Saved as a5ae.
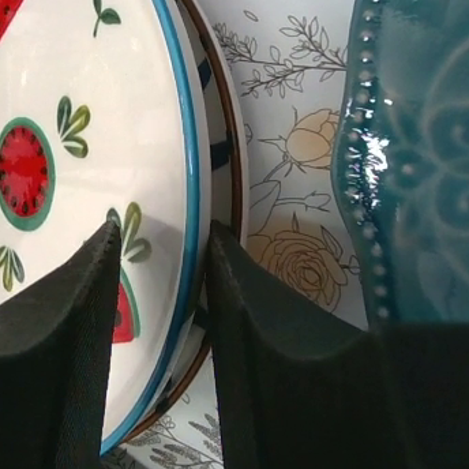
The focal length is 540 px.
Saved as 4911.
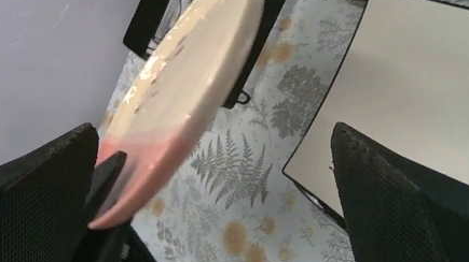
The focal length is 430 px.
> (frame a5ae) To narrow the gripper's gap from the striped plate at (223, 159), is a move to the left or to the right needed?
right
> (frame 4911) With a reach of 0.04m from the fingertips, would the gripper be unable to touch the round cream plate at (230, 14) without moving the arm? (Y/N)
Y
